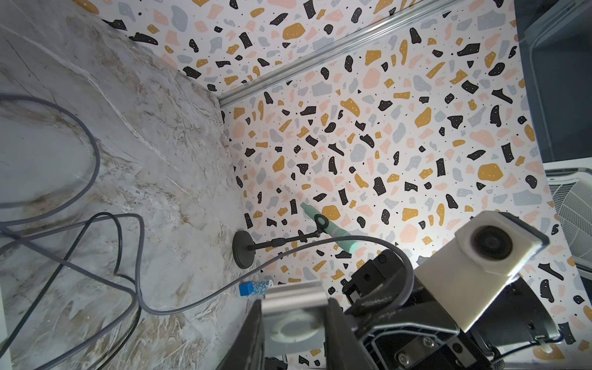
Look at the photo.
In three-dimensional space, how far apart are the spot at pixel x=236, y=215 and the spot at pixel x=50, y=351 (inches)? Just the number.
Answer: 18.4
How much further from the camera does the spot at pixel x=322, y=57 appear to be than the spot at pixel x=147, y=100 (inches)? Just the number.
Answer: 9.5
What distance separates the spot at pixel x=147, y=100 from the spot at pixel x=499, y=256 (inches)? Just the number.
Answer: 23.7
